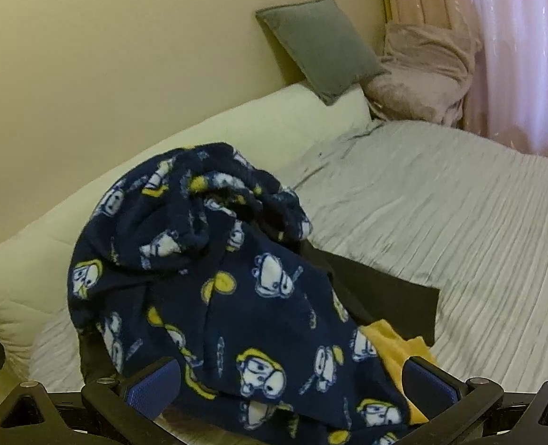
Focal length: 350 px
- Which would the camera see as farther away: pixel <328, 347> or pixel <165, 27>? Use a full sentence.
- Between pixel <328, 347> and pixel <165, 27>, the greater distance from the camera belongs to pixel <165, 27>.
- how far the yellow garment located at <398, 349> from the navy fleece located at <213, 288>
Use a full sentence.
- The yellow garment located at <398, 349> and the navy fleece located at <213, 288> are 300 mm apart.
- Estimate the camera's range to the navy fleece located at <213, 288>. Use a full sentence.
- Looking through the camera, the navy fleece located at <213, 288> is about 378 mm away.
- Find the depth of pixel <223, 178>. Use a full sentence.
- The distance between the camera and pixel <223, 178> comes out to 421 mm.
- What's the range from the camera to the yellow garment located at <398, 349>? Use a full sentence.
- The distance between the camera and the yellow garment located at <398, 349> comes out to 483 mm.
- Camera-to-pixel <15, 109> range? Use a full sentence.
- The distance from the camera to pixel <15, 109> is 675 mm.
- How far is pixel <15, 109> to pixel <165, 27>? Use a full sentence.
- Pixel <15, 109> and pixel <165, 27> are 491 mm apart.
